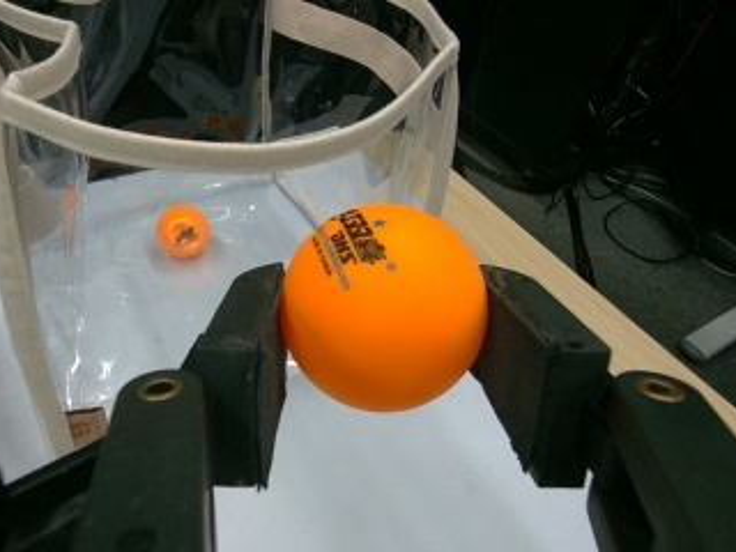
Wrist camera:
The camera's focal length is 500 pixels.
Q1. How much distance lies between the spot at (624,242) and the spot at (31,274), point to point? In centimeters, please. Leave out the unit.
A1. 164.9

Q2. Estimate how far from the lens the spot at (527,504) is. In centimeters, please. Leave out the unit.
A2. 30.7

Q3. The spot at (355,504) is how far from the camera? In centimeters, please. Leave out the unit.
A3. 29.0

Q4. Guess how far the spot at (679,330) is from the lens. In centimeters, please. Leave out the unit.
A4. 134.8

Q5. How much farther off is the spot at (624,242) than the spot at (31,274)? In centimeters, please. Leave out the unit.
A5. 137.2

Q6. Let me know how far beyond the spot at (37,357) the spot at (580,173) sits along the viewing direction. In centimeters, please. Leave out the unit.
A6. 147.8

Q7. How much distance lies between the spot at (355,504) and the spot at (527,504), point to point? In centimeters, please. Leave out the unit.
A7. 10.5

